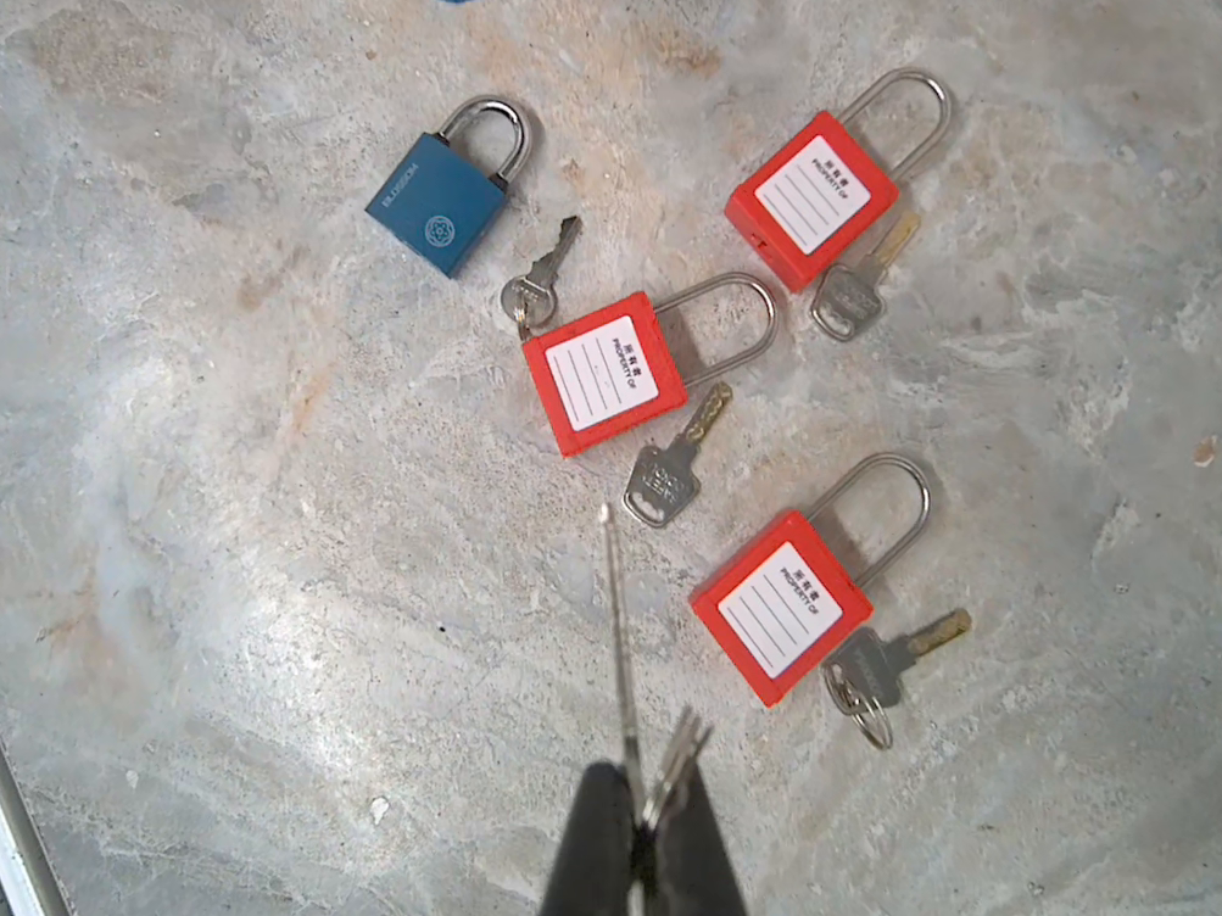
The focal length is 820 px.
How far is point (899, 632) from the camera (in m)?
0.280
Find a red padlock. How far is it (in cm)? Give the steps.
Position in the image: (810, 201)
Edges: (808, 124), (887, 210)
Size in the image = √((887 − 808)² + (210 − 124)²) = 117 px
Actual size ≈ 3.9 cm
Distance from the camera = focal length × actual size / size in the image = 820 × 3.9 / 117 = 27.3 cm
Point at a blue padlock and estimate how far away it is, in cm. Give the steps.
Position in the image: (436, 201)
Edges: (407, 244), (514, 105)
Size in the image = √((514 − 407)² + (244 − 105)²) = 175 px
Actual size ≈ 6.5 cm
Distance from the camera = focal length × actual size / size in the image = 820 × 6.5 / 175 = 30.5 cm
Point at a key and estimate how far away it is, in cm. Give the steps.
Position in the image: (843, 307)
Edges: (819, 327), (915, 230)
Size in the image = √((915 − 819)² + (327 − 230)²) = 136 px
Actual size ≈ 4.9 cm
Distance from the camera = focal length × actual size / size in the image = 820 × 4.9 / 136 = 29.5 cm
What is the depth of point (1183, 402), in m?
0.291
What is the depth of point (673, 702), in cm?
27.7
